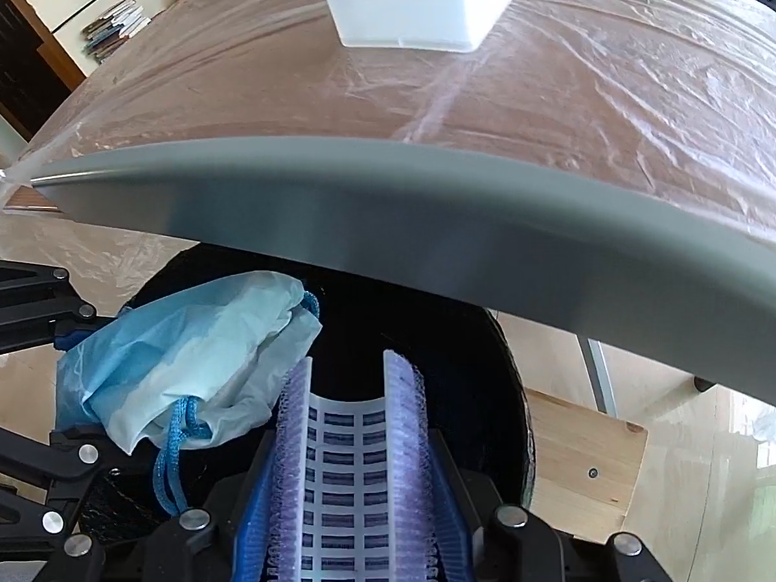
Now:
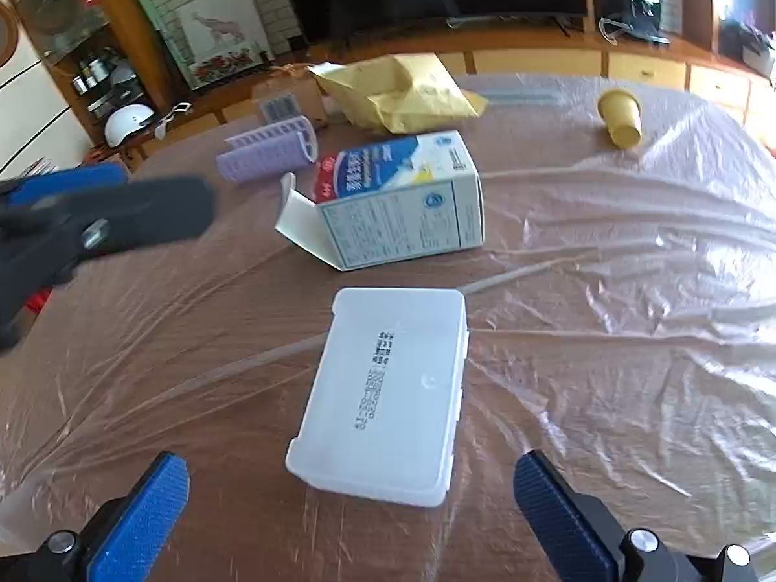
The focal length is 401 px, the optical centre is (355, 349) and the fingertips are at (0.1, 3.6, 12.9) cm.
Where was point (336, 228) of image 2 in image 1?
out of view
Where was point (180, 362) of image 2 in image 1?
[242, 22]
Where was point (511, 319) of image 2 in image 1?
out of view
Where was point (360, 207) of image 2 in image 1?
out of view
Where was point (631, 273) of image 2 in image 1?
[676, 17]
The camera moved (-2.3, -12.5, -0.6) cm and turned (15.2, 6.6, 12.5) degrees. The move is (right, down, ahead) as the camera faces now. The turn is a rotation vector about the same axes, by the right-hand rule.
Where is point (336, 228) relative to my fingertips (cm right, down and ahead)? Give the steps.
In image 1: out of view, so can't triangulate
Estimated depth ≈ 18.0 cm
Right of the camera ≈ -0.9 cm
Down from the camera ≈ -5.6 cm
From the fingertips = (right, down, depth) - fingertips = (-0.9, -5.6, 18.0) - (0.1, 3.6, 12.9) = (-1.0, -9.2, 5.1) cm
Between the fingers? no
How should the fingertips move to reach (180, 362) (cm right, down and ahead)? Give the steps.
In image 1: (242, 22)
Lens distortion: too large to triangulate
Estimated depth ≈ 20.0 cm
Right of the camera ≈ -9.4 cm
Down from the camera ≈ 0.7 cm
From the fingertips = (right, down, depth) - fingertips = (-9.4, 0.7, 20.0) - (0.1, 3.6, 12.9) = (-9.5, -2.9, 7.1) cm
Between the fingers? no
